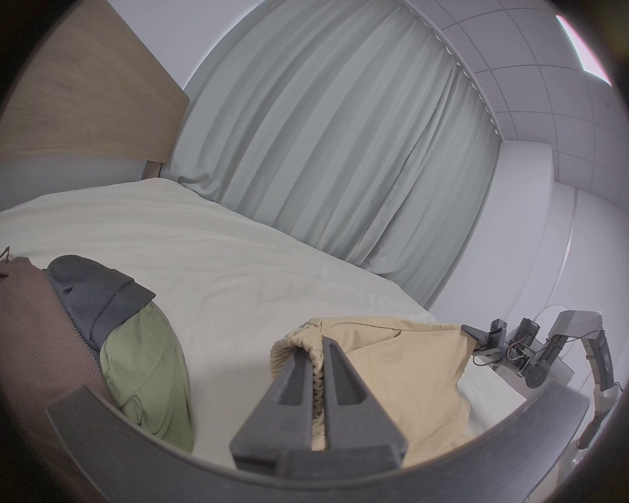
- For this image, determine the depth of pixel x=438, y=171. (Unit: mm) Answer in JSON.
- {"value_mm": 1192}
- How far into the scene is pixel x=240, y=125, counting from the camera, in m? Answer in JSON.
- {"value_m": 0.764}
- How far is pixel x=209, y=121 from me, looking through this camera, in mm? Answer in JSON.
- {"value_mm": 676}
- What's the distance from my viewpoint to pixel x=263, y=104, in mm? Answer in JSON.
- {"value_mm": 747}
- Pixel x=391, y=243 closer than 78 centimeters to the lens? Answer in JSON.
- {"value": false}
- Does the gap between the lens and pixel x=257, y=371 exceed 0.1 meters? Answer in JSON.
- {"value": true}
